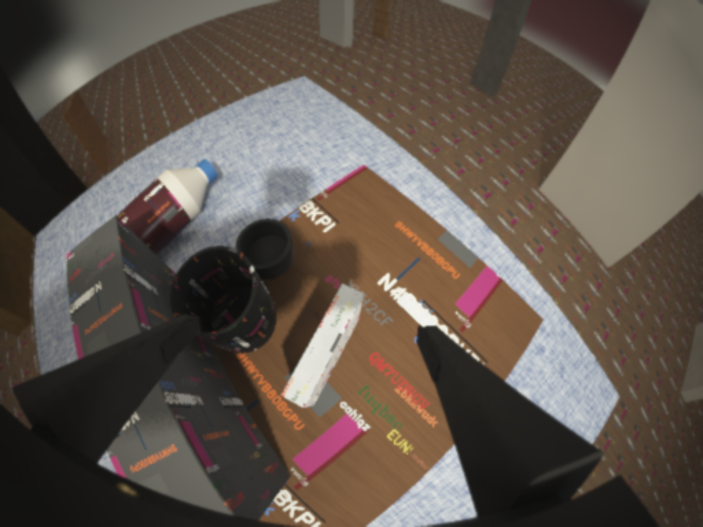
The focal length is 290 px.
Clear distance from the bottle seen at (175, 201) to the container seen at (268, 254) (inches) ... 3
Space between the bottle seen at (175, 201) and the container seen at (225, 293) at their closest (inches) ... 4
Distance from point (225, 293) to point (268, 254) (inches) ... 2
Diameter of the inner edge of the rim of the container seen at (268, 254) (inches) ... 2
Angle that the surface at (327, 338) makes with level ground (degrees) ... 0
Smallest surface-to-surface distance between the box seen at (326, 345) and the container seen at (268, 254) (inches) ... 3
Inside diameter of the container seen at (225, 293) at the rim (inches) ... 3
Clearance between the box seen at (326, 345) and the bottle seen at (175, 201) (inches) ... 8
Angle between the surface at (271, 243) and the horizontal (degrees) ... 1
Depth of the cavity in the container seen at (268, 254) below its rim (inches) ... 1
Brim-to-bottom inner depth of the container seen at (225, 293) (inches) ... 3
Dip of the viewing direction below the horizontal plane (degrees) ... 63
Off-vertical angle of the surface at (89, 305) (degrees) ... 90
